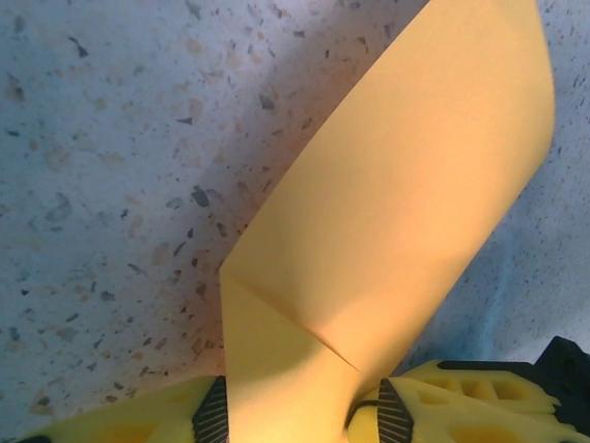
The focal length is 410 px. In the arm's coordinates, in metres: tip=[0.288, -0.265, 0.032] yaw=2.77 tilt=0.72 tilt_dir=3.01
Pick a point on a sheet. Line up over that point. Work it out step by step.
Sheet: at (402, 198)
Spot straight below the gripper: (261, 364)
Error right in the picture ≈ 0.050 m
Error up in the picture ≈ 0.038 m
Picture right, in the arm's axes = (cos(yaw), sin(yaw)) = (cos(2.77), sin(2.77)) = (-0.932, 0.363)
Picture up, in the arm's axes = (-sin(yaw), cos(yaw)) = (-0.363, -0.932)
Move = error right × picture right + error up × picture up = 0.050 × (-0.932, 0.363) + 0.038 × (-0.363, -0.932) = (-0.060, -0.017) m
Goal = tip + move = (0.288, -0.265) + (-0.060, -0.017) = (0.228, -0.282) m
Length of the move = √((-0.060)² + (-0.017)²) = 0.062 m
Already lined up (within 0.02 m)? 0.062 ≥ 0.02, so no
